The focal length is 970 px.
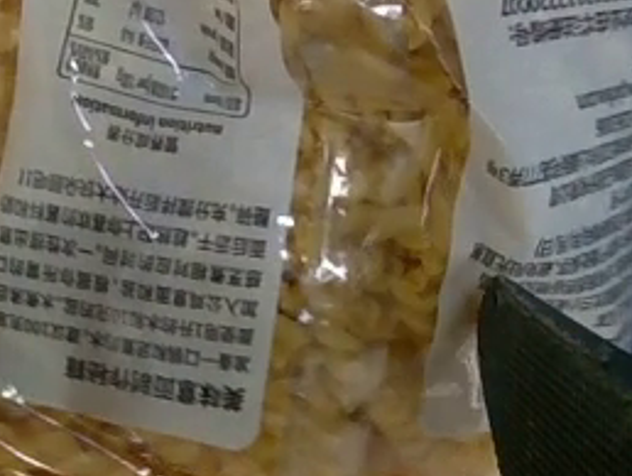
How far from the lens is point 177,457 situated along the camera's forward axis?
0.493 ft

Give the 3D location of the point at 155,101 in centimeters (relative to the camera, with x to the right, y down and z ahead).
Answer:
(-2.3, -1.9, 13.5)

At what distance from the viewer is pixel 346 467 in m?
0.157

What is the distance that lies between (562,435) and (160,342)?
0.059 meters

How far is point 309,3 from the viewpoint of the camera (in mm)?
132

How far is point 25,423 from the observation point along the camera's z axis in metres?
0.146

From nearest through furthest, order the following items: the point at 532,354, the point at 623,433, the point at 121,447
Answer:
the point at 623,433 → the point at 532,354 → the point at 121,447

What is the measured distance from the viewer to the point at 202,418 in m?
0.148

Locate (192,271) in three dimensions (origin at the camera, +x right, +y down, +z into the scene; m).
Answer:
(-0.018, 0.005, 0.142)

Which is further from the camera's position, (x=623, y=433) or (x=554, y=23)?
(x=554, y=23)

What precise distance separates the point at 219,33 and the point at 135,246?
3.3 cm

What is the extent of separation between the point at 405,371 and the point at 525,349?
0.026 m

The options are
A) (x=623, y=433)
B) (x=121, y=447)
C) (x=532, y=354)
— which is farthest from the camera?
(x=121, y=447)

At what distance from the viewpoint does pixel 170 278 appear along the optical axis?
14.2 cm

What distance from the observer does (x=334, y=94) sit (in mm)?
137

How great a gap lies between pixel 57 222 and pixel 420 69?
0.057 metres

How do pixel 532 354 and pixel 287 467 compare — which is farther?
pixel 287 467

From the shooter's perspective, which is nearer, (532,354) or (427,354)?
(532,354)

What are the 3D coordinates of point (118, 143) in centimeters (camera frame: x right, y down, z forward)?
(-2.8, -1.3, 13.6)

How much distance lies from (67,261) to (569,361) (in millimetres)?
71

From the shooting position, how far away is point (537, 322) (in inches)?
5.06

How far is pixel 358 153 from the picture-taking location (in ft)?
0.457

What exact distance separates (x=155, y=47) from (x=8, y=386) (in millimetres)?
56
